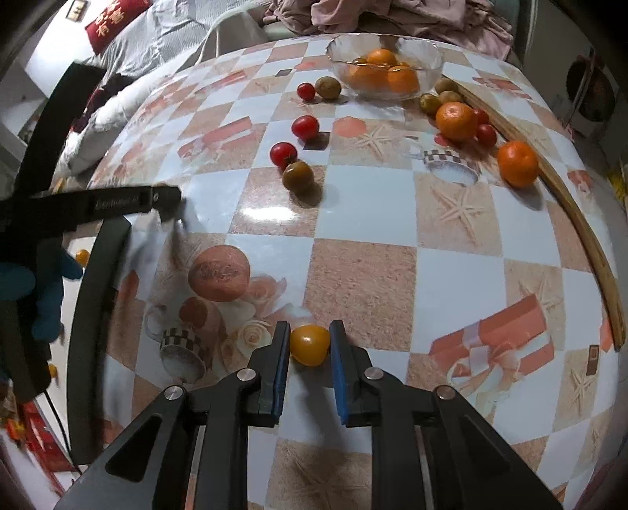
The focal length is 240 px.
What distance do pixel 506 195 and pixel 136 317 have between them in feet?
1.07

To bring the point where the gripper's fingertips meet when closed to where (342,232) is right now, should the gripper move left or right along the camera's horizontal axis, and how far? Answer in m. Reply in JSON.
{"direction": "right", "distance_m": 0.021}

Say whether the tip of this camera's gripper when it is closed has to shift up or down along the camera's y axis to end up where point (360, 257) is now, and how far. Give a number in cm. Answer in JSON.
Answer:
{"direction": "up", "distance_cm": 4.3}

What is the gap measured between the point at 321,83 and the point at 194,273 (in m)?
0.21

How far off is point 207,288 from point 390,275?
0.12 meters

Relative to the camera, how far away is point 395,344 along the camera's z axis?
12.5 centimetres

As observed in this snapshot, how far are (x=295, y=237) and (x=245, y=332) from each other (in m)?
0.07

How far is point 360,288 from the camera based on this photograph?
0.459ft

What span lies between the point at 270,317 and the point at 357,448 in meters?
0.10

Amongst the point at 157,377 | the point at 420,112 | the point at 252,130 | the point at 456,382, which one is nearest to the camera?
the point at 456,382

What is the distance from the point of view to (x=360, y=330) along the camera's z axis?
13.2 cm

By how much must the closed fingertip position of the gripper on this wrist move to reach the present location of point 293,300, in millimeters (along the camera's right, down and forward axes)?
(-10, -17, 17)

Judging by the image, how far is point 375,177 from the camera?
0.537 ft

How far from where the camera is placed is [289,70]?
253 mm

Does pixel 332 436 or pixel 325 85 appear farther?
pixel 325 85

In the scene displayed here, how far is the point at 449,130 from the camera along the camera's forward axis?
15.0cm

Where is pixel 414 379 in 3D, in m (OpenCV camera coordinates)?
(0.060, 0.062, 0.116)

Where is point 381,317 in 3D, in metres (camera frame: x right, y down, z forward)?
(0.042, 0.028, 0.132)

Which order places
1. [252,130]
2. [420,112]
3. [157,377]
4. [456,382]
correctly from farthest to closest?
[252,130] → [420,112] → [157,377] → [456,382]

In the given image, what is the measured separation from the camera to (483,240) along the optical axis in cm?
13.2

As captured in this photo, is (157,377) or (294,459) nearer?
(294,459)

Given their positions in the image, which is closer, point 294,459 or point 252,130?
point 294,459

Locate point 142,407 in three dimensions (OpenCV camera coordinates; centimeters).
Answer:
(-13.8, 11.6, 14.0)

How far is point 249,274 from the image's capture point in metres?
0.16

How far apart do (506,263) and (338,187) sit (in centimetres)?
13.2

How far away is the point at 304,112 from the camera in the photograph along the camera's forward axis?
0.21 meters

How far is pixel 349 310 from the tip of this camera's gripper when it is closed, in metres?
0.03
